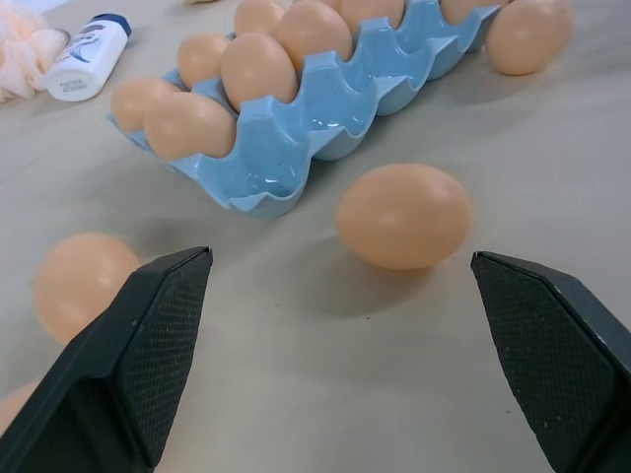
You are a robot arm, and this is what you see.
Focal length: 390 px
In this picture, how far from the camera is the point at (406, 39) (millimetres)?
about 243 millimetres

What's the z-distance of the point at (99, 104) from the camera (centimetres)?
about 35.7 centimetres

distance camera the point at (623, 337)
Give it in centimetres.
about 6.2 centimetres

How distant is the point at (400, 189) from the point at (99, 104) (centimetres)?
about 33.5 centimetres

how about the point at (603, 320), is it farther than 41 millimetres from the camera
yes

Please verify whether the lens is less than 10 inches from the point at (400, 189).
yes

